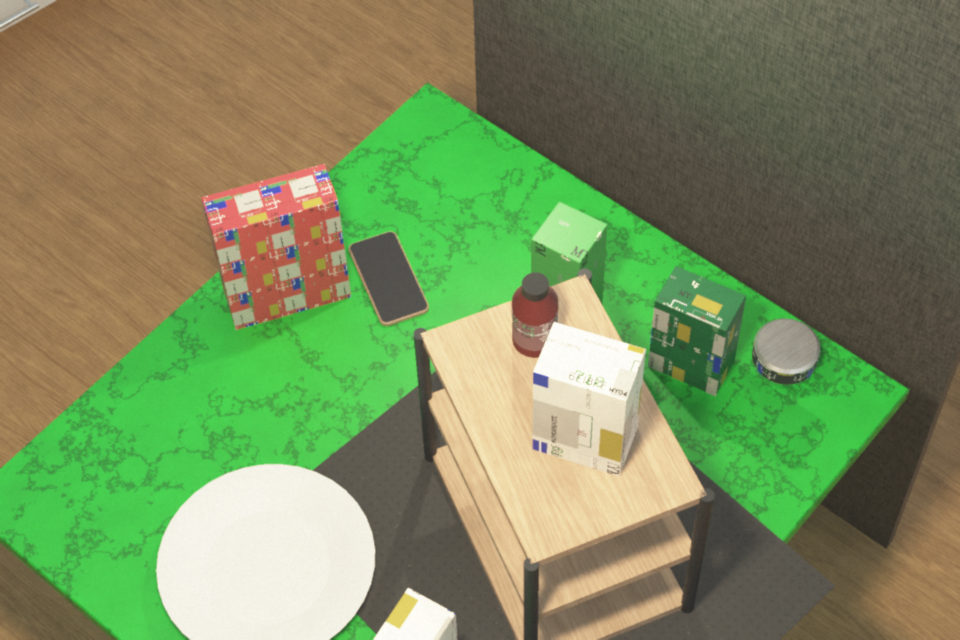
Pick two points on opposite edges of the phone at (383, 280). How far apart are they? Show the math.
True span ~ 6.9 cm
Edges: (365, 288), (411, 268)
Apparent span = sqrt((411 - 365)**2 + (288 - 268)**2) = 50 px
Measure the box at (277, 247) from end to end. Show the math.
True span ~ 16.3 cm
Edges: (217, 264), (341, 230)
Apparent span = sqrt((341 - 217)**2 + (264 - 230)**2) = 129 px
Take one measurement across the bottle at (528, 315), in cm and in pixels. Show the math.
True span ~ 4.9 cm
Edges: (512, 315), (557, 315)
Apparent span = 557 - 512 = 45 px
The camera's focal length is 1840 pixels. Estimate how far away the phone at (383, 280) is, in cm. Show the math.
Depth = focal length * true span / apparent span = 1840 * 6.9 / 50 = 253.9 cm
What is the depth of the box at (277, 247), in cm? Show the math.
Depth = focal length * true span / apparent span = 1840 * 16.3 / 129 = 232.5 cm
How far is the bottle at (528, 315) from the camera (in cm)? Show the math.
Depth = focal length * true span / apparent span = 1840 * 4.9 / 45 = 200.4 cm
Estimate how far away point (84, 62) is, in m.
3.549
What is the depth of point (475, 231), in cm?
252.7
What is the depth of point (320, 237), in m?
2.341
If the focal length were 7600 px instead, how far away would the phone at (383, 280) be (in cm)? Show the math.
Depth = focal length * true span / apparent span = 7600 * 6.9 / 50 = 1048.8 cm
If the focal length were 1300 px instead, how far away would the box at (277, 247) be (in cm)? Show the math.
Depth = focal length * true span / apparent span = 1300 * 16.3 / 129 = 164.3 cm
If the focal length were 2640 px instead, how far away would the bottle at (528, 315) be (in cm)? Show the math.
Depth = focal length * true span / apparent span = 2640 * 4.9 / 45 = 287.5 cm
